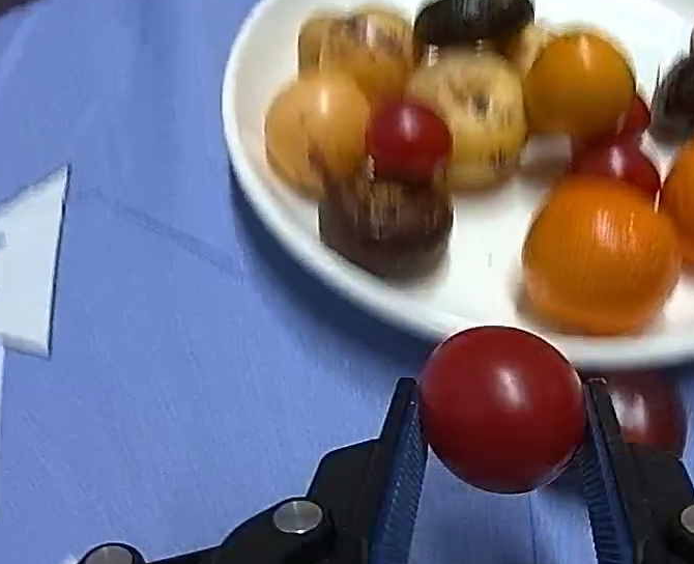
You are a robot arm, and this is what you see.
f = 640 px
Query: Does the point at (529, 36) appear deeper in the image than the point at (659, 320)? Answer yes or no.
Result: yes
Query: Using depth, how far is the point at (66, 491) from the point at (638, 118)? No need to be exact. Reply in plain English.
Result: The actual distance between the point at (66, 491) and the point at (638, 118) is close to 240 mm.
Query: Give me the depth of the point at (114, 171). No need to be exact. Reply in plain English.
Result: The camera is separated from the point at (114, 171) by 264 mm.
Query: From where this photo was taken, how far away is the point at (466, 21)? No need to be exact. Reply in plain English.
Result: Seen from the camera, the point at (466, 21) lies at a depth of 200 mm.
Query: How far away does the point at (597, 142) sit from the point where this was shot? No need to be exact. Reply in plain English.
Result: The estimated depth of the point at (597, 142) from the camera is 198 mm.
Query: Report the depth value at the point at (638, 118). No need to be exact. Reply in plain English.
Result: The point at (638, 118) has a depth from the camera of 210 mm.
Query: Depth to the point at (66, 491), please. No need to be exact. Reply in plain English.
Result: The distance from the camera to the point at (66, 491) is 189 mm.
